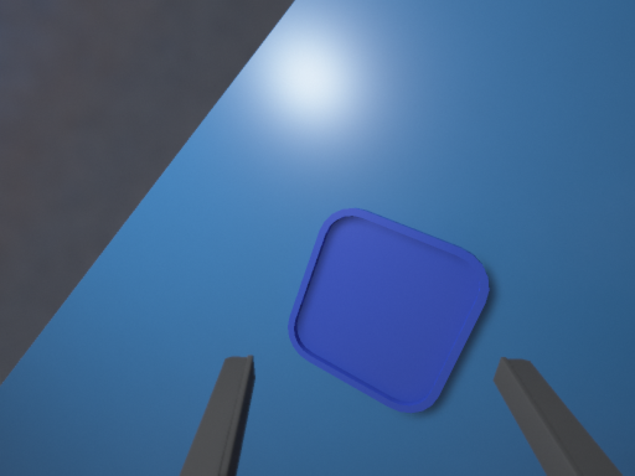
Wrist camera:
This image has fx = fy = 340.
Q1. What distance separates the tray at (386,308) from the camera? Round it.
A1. 34 cm

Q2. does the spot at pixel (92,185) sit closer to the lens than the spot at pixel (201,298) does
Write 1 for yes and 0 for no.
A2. 0

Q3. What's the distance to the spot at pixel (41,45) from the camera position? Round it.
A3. 43 cm

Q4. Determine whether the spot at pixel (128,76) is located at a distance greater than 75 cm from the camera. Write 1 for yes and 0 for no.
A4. 0

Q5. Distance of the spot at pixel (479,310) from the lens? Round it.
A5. 30 cm

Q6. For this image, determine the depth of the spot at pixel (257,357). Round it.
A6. 41 cm

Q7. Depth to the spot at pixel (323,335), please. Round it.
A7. 37 cm

